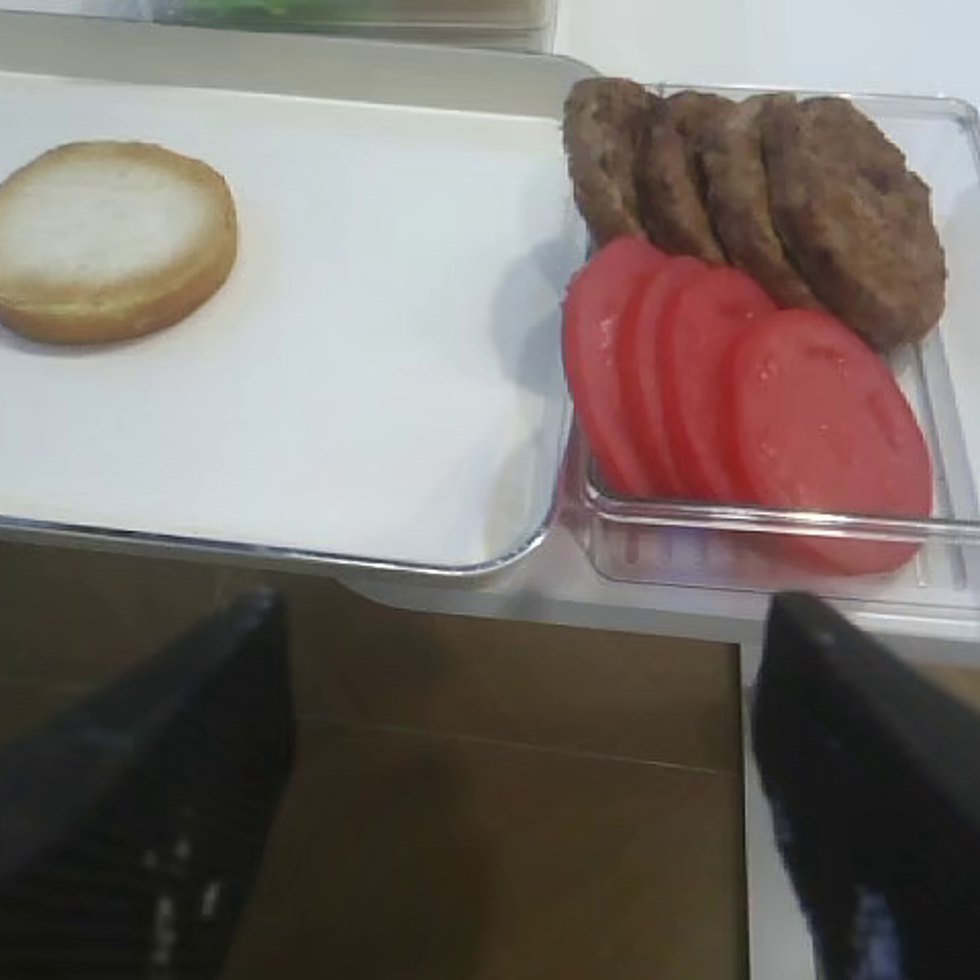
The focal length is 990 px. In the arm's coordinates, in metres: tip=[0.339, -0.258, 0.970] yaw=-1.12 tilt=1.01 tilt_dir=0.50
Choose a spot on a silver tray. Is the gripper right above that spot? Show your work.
Silver tray: at (344, 390)
Where the gripper would land: (569, 924)
Offset right in the picture ~ -0.073 m
Offset up in the picture ~ 0.168 m
Picture right, in the arm's axes = (cos(yaw), sin(yaw)) = (cos(-1.12), sin(-1.12)) = (0.436, -0.900)
Picture up, in the arm's axes = (-sin(yaw), cos(yaw)) = (0.900, 0.436)
Move = offset right * picture right + offset up * picture up = -0.073 * (0.436, -0.900) + 0.168 * (0.900, 0.436) = (0.119, 0.139) m
New position = tip + move = (0.339, -0.258) + (0.119, 0.139) = (0.458, -0.119) m
Length of the move = sqrt(0.119**2 + 0.139**2) = 0.183 m
Lined up (within 0.02 m)? 0.183 >= 0.02, so no
